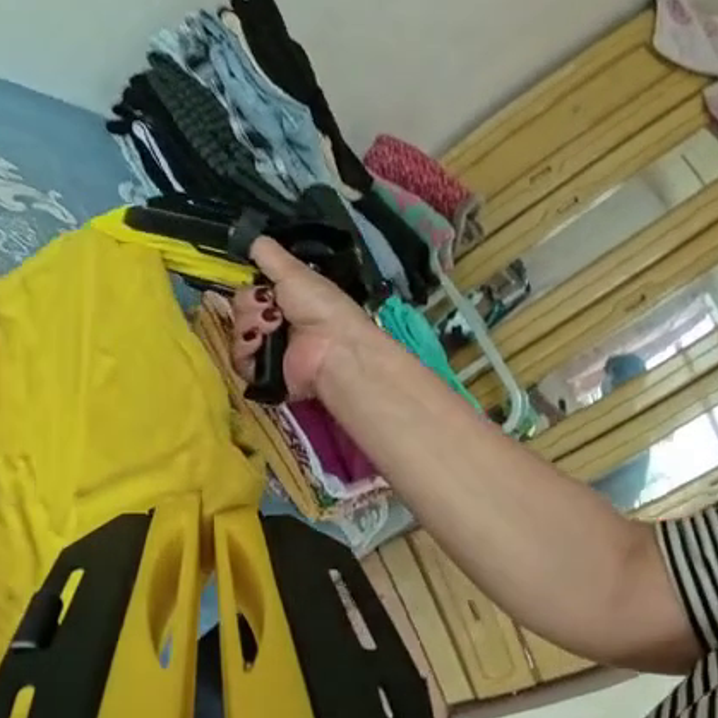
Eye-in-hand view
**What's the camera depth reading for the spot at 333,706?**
The spot at 333,706 sits about 2.4 inches away.

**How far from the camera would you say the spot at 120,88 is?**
36.6 inches or so.

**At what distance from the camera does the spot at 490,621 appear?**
Roughly 65.2 inches.

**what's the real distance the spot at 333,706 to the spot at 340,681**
Roughly 0.2 inches.

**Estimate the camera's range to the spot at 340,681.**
Roughly 2.6 inches.

